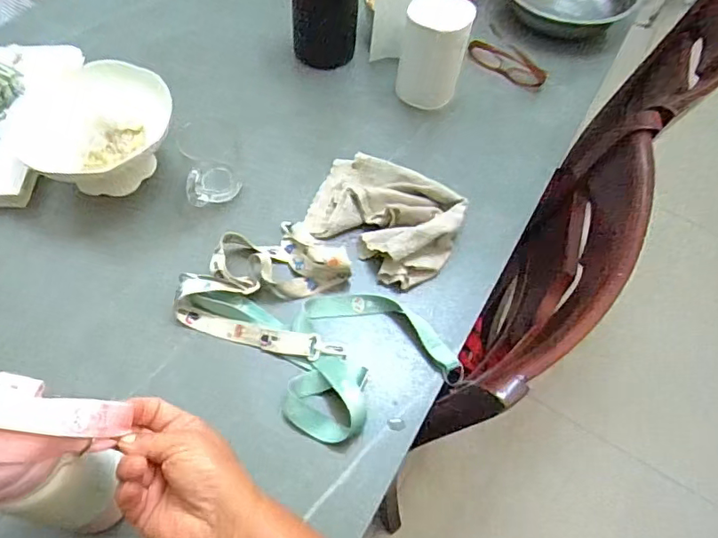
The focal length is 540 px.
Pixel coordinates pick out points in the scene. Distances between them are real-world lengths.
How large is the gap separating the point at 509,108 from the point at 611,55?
212 millimetres

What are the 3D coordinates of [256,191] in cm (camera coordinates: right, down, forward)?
(-13.5, -10.2, 69.5)

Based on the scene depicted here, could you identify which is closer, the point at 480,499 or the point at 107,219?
the point at 107,219

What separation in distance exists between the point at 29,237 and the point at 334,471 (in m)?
0.474

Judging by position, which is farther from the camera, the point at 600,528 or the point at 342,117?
the point at 600,528

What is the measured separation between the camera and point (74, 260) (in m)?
0.635

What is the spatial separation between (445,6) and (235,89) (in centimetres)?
31.6

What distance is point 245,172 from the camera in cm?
70.5

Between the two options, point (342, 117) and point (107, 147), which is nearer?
point (107, 147)

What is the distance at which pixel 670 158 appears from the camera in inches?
74.64

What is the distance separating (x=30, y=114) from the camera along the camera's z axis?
68.4 cm

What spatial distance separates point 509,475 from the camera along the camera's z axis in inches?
49.78

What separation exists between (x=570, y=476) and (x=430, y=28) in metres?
1.065

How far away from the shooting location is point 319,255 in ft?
2.078

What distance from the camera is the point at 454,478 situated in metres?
1.253

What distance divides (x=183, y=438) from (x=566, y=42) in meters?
0.824

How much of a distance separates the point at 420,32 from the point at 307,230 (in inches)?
11.56

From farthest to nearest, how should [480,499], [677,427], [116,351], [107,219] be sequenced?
[677,427] > [480,499] > [107,219] > [116,351]

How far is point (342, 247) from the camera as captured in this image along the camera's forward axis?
2.084ft

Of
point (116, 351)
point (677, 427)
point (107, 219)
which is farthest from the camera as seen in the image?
point (677, 427)

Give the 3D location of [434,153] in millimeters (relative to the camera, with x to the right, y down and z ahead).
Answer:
(103, -160, 751)

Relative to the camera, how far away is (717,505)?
1287 mm

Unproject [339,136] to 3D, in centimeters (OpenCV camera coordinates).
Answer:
(-2.8, -19.0, 76.9)
